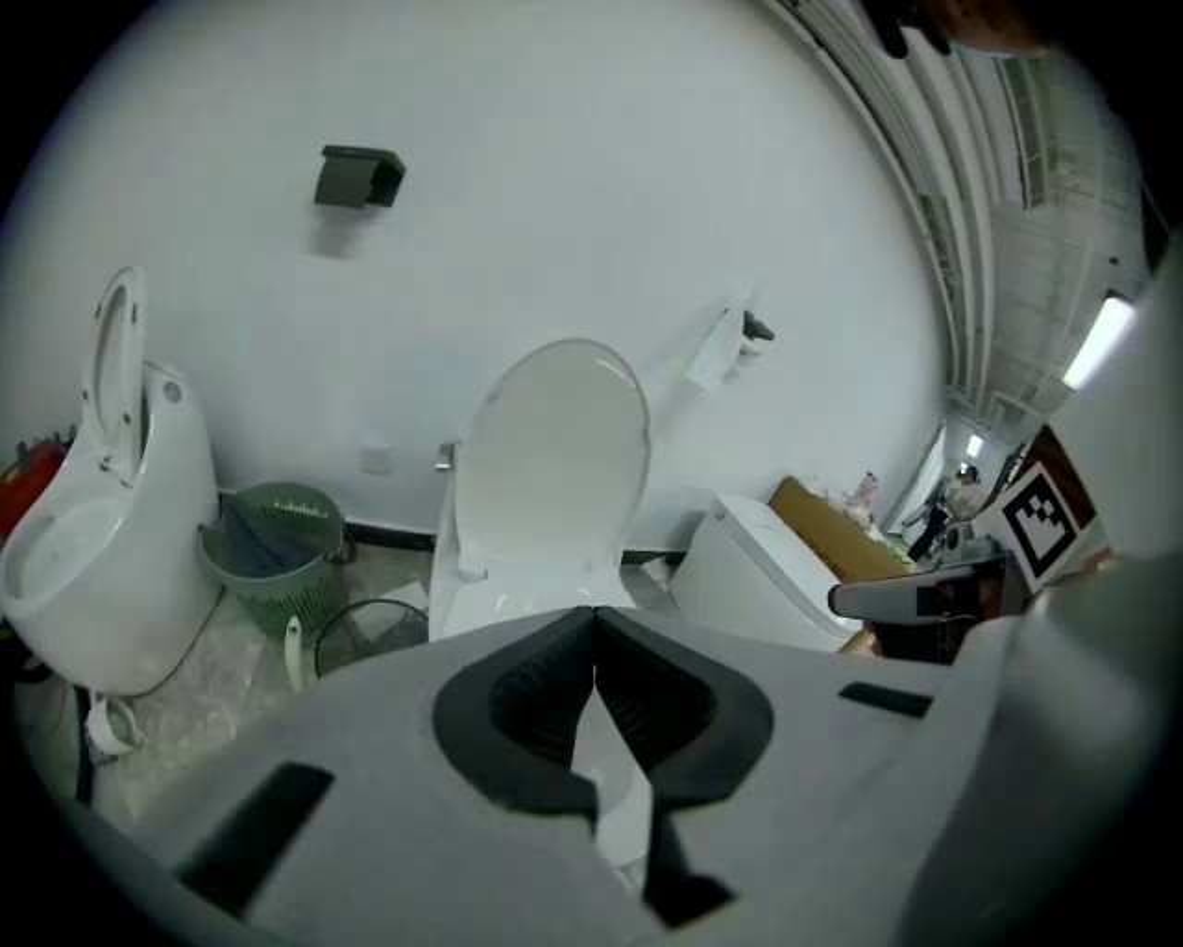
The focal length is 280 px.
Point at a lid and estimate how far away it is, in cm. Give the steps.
Position in the image: (551, 465)
Edge pixels: (457, 455), (649, 455)
Size in pixels = 649 - 457 = 192 px
Actual size ≈ 35.7 cm
Depth = focal length × actual size / size in pixels = 280 × 35.7 / 192 = 52.1 cm
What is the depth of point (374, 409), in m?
0.649
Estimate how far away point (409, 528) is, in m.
0.866
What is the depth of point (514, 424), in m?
0.448
